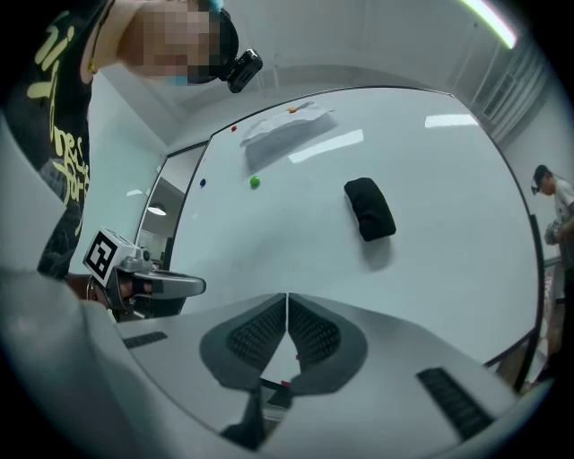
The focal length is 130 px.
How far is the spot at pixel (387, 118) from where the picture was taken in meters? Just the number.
0.285
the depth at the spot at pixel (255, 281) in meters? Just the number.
0.258
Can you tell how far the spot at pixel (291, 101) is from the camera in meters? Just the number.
0.482
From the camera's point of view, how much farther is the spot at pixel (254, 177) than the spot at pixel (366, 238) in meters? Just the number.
0.142
